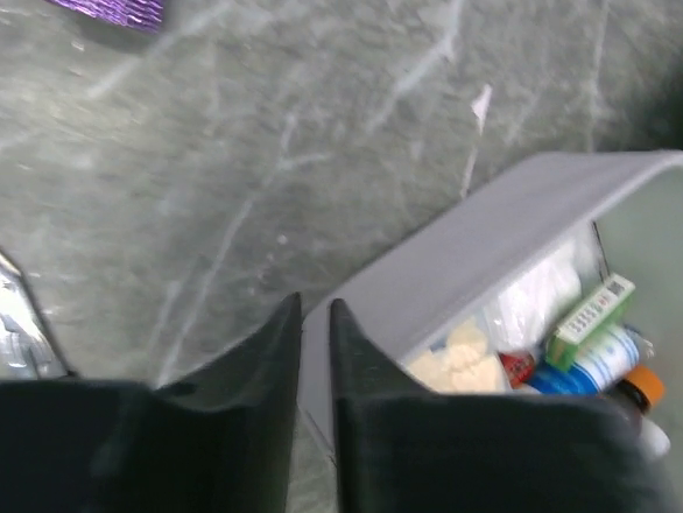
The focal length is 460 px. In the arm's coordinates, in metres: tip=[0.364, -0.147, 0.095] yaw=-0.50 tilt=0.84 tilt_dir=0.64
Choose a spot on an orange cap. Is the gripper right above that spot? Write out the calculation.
Orange cap: at (642, 377)
Where the gripper would land: (253, 267)
Gap right in the picture ≈ 0.248 m
Gap up in the picture ≈ -0.082 m
Picture right, in the arm's axes = (cos(yaw), sin(yaw)) = (cos(-0.50), sin(-0.50)) = (0.878, -0.479)
Picture up, in the arm's axes = (-sin(yaw), cos(yaw)) = (0.479, 0.878)
Move = gap right · picture right + gap up · picture up = 0.248 · (0.878, -0.479) + (-0.082) · (0.479, 0.878) = (0.178, -0.191) m
New position = tip + move = (0.364, -0.147) + (0.178, -0.191) = (0.542, -0.338) m
Distance to move = √(0.178² + (-0.191)²) = 0.261 m
Lined up (within 0.02 m)? 0.261 ≥ 0.02, so no
